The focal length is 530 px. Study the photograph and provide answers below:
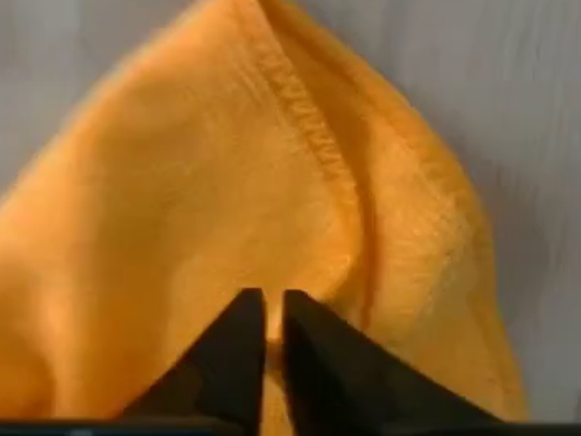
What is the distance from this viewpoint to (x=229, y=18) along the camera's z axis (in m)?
0.10

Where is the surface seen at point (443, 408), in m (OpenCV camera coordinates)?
(0.017, 0.022, 0.062)

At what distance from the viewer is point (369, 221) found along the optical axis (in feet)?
0.38

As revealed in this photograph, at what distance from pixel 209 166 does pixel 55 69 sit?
41 mm

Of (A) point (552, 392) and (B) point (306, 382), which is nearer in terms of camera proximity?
(B) point (306, 382)

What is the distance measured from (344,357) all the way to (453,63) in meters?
0.07

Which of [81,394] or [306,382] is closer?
[306,382]

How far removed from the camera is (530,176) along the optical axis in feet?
0.39

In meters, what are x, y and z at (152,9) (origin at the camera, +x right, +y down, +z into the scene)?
(-0.029, -0.044, 0.110)

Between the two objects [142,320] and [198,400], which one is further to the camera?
[142,320]

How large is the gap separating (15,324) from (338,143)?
84 mm

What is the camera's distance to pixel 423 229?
0.369 ft

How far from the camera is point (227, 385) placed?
6.4 centimetres

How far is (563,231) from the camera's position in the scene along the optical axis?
123 mm

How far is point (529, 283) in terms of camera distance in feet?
0.41

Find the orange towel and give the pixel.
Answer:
[272, 278]

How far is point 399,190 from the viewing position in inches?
4.43

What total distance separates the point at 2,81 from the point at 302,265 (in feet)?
0.26
